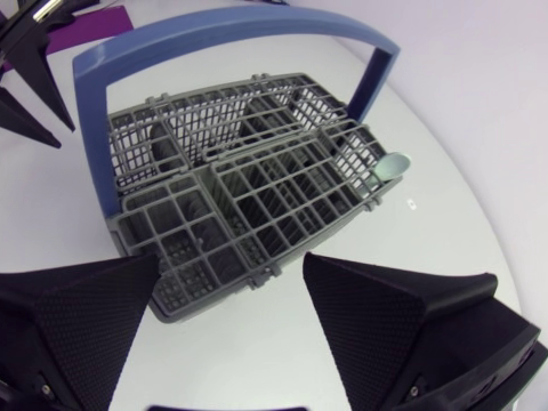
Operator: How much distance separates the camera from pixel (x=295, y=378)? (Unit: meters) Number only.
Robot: 0.213
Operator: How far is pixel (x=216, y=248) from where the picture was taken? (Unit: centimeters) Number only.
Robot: 13.0
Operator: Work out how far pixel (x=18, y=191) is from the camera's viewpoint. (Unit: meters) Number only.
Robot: 0.200
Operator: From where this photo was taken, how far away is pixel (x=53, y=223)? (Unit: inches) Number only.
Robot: 8.0
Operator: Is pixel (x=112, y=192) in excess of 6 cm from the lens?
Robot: Yep.
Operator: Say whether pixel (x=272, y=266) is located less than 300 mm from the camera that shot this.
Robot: Yep.
